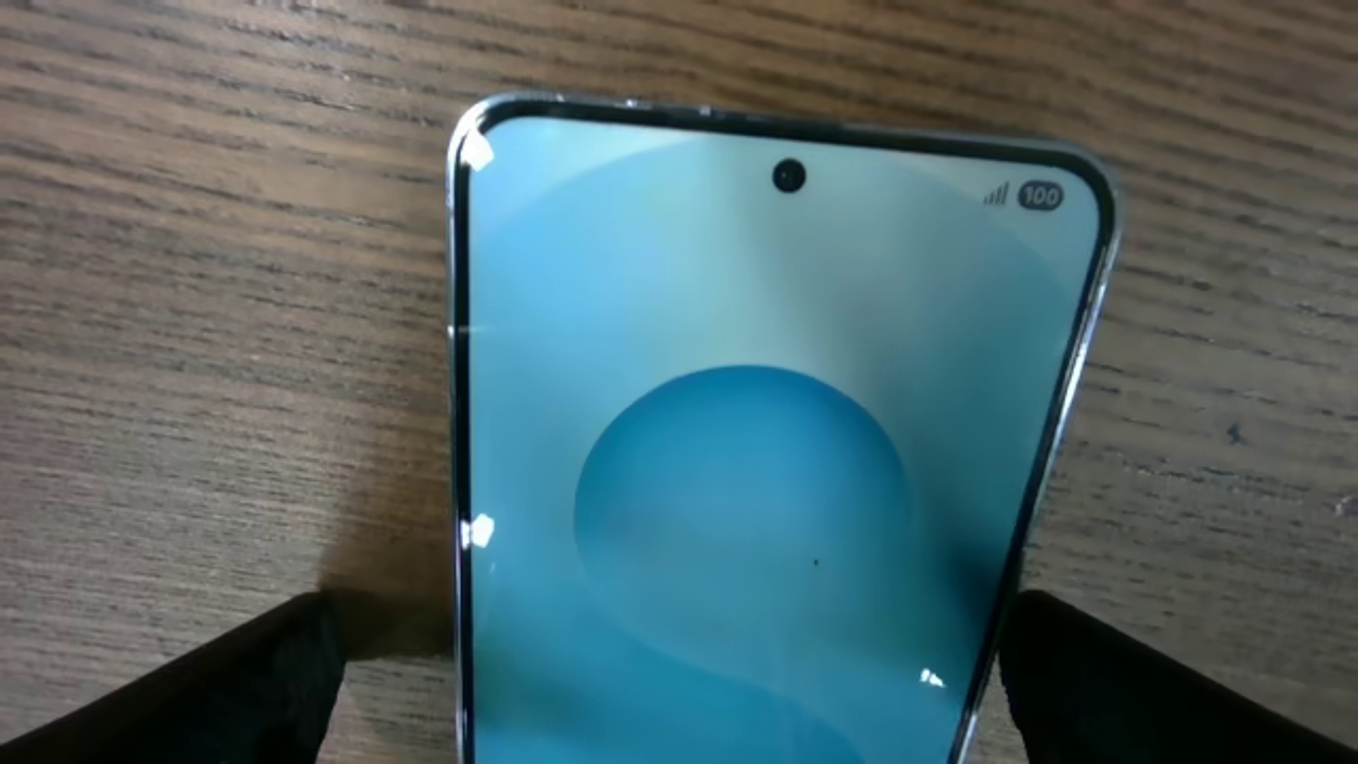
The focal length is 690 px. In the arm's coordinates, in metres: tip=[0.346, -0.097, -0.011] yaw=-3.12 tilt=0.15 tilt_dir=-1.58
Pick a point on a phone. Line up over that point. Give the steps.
Phone: at (711, 712)
Where the gripper would land: (674, 626)
Offset right in the picture ~ 0.005 m
Offset up in the picture ~ -0.011 m
Picture right, in the arm's axes = (cos(yaw), sin(yaw)) = (cos(-3.12), sin(-3.12)) = (-1.000, -0.022)
Picture up, in the arm's axes = (-sin(yaw), cos(yaw)) = (0.022, -1.000)
Move = offset right * picture right + offset up * picture up = 0.005 * (-1.000, -0.022) + (-0.011) * (0.022, -1.000) = (-0.005, 0.011) m
Target = tip + move = (0.346, -0.097) + (-0.005, 0.011) = (0.341, -0.086) m
Distance to move = sqrt((-0.005)**2 + 0.011**2) = 0.012 m
Already lined up (within 0.02 m)? 0.012 < 0.02, so yes
